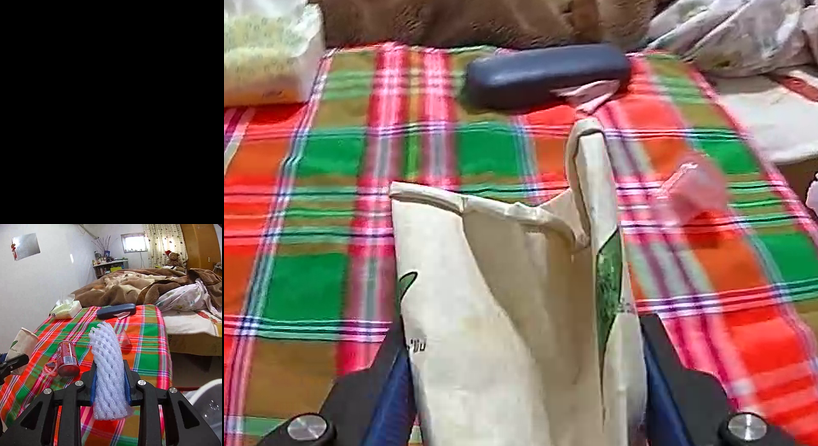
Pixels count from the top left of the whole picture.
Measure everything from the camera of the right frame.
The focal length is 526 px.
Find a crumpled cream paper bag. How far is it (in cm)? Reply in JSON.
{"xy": [520, 344], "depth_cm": 10.9}
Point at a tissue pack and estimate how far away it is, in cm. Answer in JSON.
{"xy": [238, 54], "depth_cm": 34.3}
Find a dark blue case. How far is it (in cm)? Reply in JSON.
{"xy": [546, 76], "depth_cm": 40.2}
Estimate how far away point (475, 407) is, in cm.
9.8
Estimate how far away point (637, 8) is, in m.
0.617
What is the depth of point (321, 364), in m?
0.220
